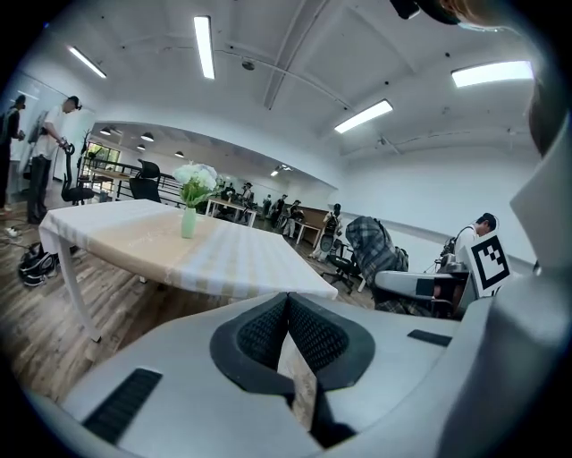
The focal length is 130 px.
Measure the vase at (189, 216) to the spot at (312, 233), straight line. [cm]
669.5
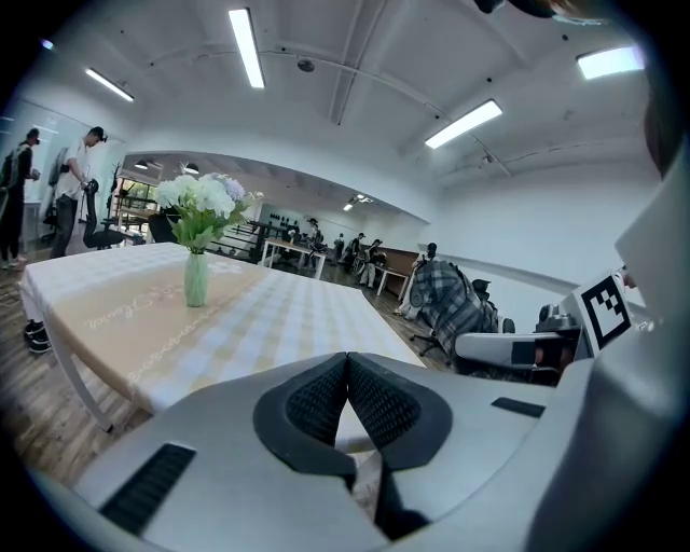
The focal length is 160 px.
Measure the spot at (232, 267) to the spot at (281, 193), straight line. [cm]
656.9
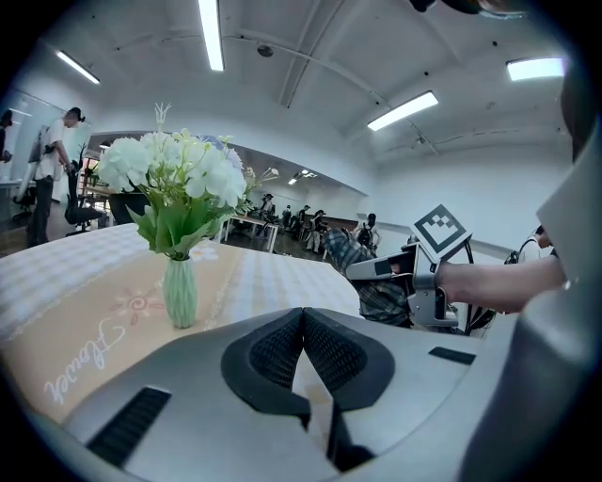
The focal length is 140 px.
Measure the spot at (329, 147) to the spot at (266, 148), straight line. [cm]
215.0
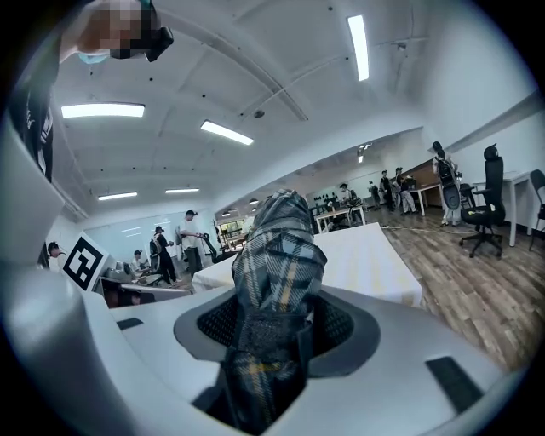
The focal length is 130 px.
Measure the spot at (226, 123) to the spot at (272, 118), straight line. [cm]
176.6
